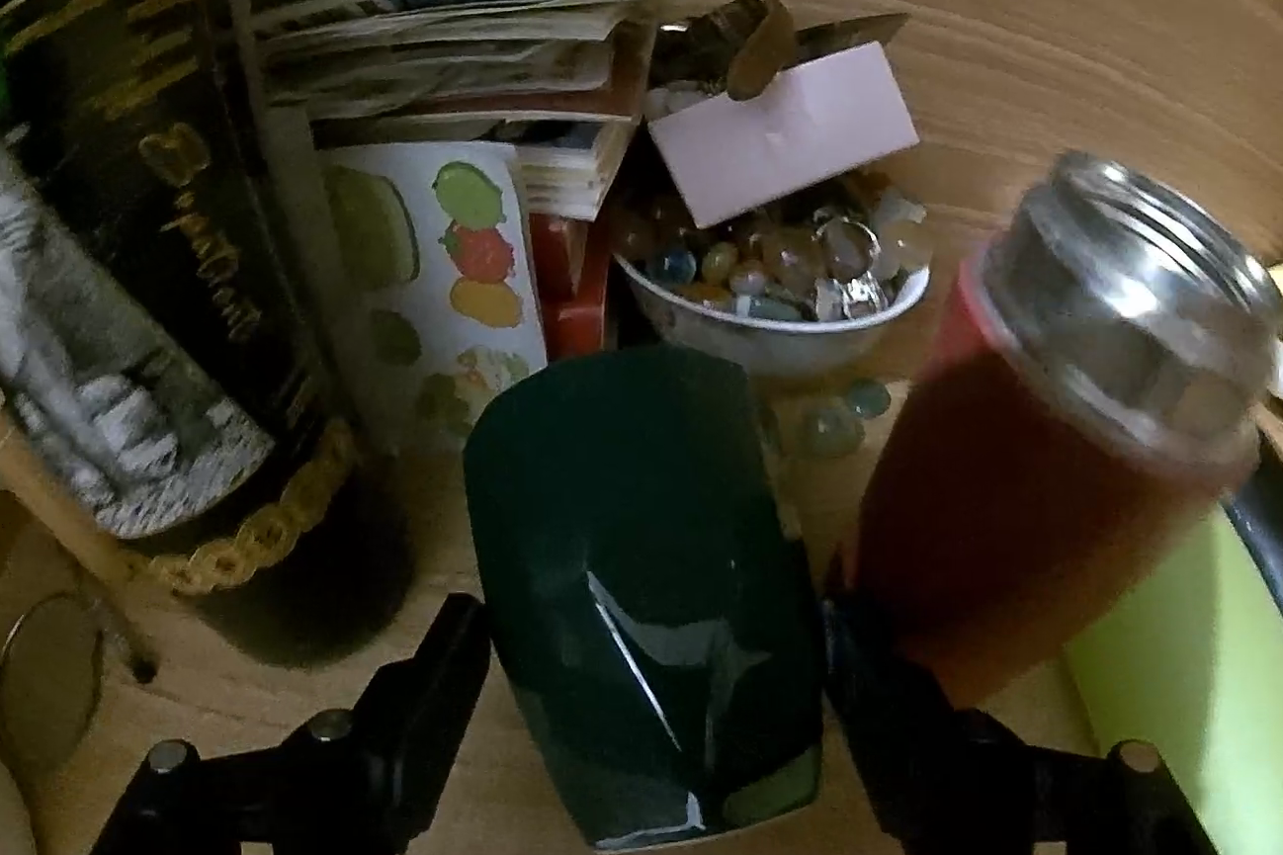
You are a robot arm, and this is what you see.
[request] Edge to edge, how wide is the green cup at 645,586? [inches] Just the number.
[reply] 2.3
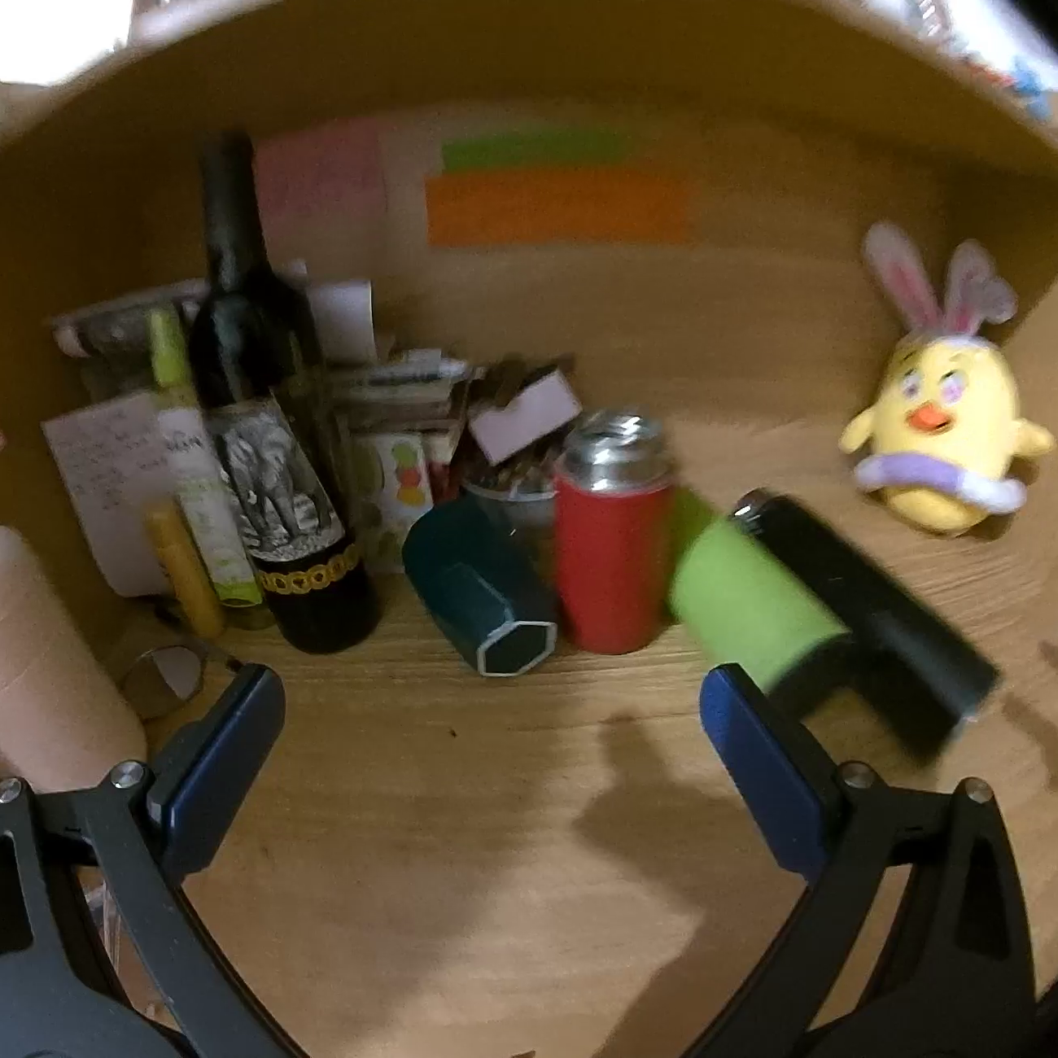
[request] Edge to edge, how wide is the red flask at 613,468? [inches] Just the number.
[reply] 2.4
